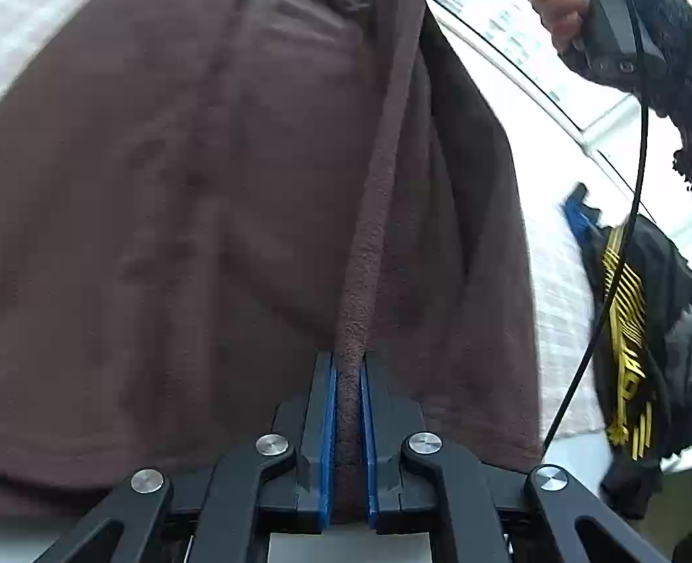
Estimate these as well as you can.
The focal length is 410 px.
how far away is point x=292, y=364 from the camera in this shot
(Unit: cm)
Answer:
Maybe 15.5 centimetres.
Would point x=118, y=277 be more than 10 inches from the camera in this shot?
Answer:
No.
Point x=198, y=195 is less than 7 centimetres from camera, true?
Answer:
No.
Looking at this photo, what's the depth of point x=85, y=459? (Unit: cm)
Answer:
It's 9.7 centimetres away.
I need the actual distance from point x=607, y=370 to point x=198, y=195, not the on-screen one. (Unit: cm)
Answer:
About 37.3 centimetres apart.
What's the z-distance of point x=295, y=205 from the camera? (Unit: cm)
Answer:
Point x=295, y=205 sits about 19.1 centimetres away.
